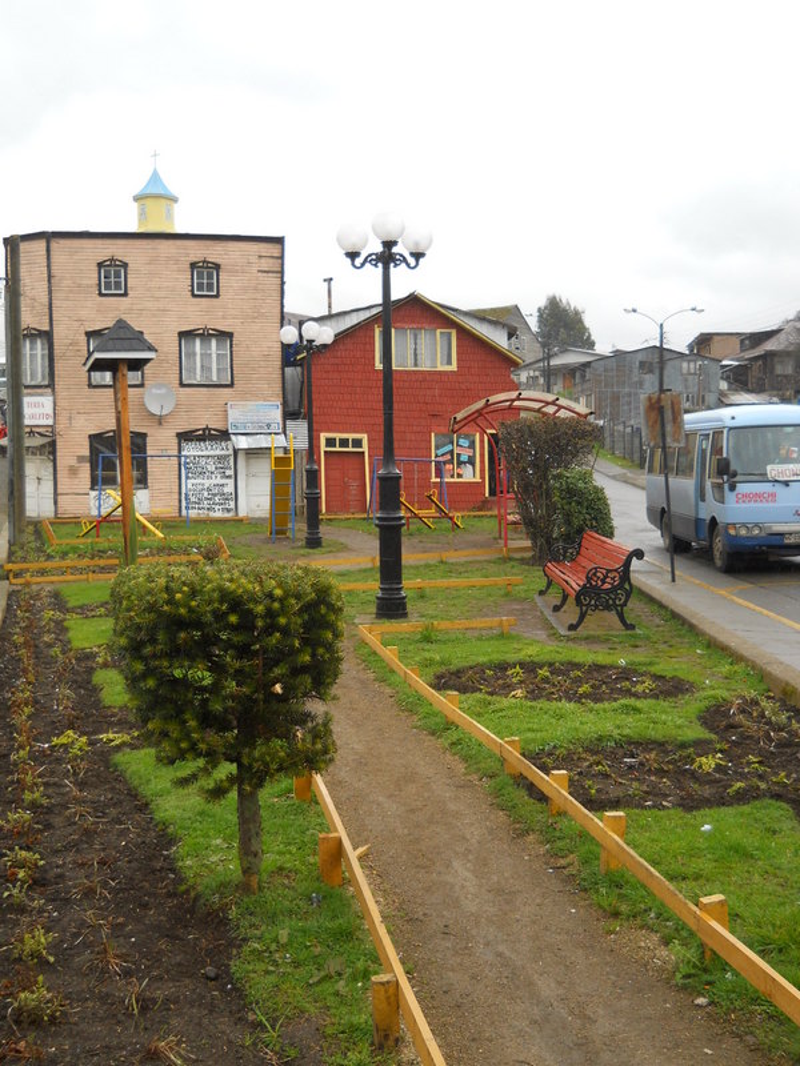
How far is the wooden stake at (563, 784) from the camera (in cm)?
649.8
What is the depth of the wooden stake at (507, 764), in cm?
726.2
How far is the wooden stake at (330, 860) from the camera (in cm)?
580.9
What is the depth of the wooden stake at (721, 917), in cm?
478.9
